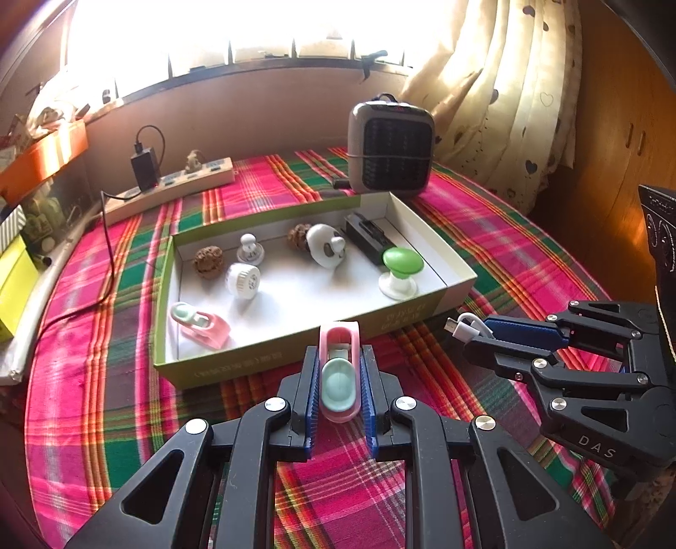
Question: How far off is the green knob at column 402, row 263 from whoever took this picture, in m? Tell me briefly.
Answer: Estimated at 0.196 metres.

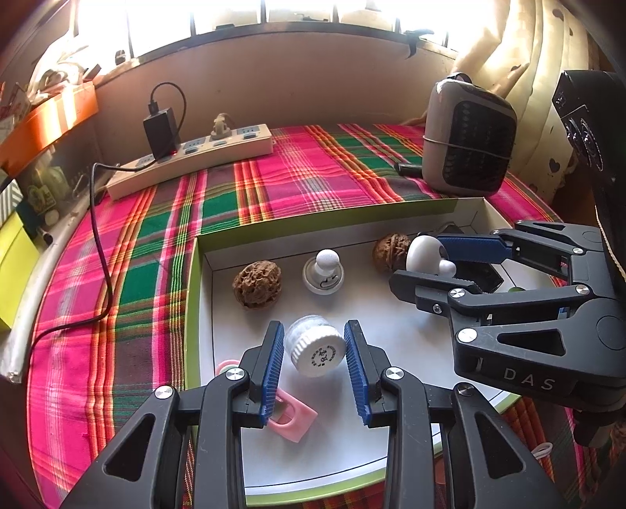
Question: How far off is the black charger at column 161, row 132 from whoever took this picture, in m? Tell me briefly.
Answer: Estimated at 0.237 metres.

